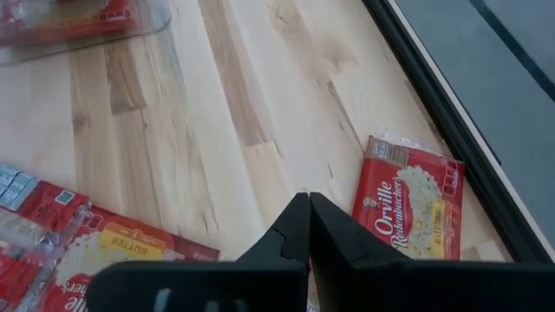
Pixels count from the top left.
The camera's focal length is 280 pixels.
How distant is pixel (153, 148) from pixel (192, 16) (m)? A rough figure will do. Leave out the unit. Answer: 0.20
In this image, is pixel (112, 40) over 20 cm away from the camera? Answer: yep
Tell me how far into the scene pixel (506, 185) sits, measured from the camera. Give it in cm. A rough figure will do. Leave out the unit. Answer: 30
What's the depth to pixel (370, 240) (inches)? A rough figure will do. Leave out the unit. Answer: 3
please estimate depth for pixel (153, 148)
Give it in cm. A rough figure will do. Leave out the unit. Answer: 31
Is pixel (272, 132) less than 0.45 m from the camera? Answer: yep
